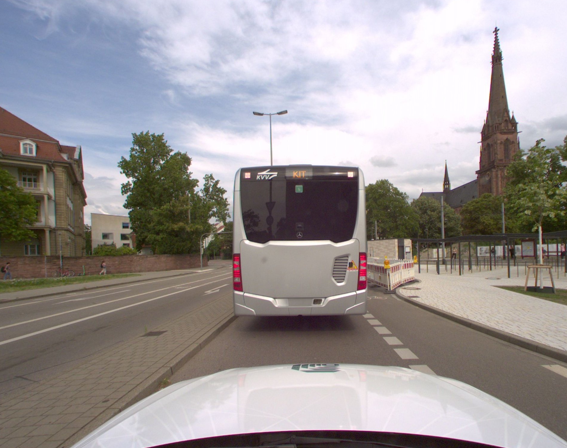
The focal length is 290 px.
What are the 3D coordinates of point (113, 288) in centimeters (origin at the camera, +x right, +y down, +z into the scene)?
(-1095, 422, 1976)

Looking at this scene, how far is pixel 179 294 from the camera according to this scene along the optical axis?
44.7 feet

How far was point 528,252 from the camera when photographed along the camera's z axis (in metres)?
30.9

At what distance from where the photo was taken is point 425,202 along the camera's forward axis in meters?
75.1

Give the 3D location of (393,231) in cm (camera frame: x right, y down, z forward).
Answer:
(2846, 197, 7226)

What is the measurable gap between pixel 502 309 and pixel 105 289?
851 inches

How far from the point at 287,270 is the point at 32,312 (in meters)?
10.8

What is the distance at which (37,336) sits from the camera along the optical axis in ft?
22.3

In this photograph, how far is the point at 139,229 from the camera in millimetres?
63666

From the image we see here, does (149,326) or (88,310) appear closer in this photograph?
(149,326)

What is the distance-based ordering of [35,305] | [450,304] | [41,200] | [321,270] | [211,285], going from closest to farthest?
1. [321,270]
2. [450,304]
3. [35,305]
4. [211,285]
5. [41,200]

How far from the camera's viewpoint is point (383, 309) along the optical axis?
24.5 feet

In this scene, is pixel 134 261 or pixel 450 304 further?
pixel 134 261

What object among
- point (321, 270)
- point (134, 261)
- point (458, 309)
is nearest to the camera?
point (321, 270)

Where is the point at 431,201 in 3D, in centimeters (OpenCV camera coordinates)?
(3961, -585, 7500)

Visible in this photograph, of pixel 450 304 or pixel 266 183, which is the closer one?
pixel 266 183

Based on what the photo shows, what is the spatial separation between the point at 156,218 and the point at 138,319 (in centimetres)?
3992

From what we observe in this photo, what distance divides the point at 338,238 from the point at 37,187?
51263 millimetres

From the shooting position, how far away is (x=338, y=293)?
16.8 ft

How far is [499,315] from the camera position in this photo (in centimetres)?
593

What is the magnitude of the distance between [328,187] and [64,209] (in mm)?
50268

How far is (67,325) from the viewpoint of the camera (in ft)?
25.5

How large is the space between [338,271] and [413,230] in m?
75.7
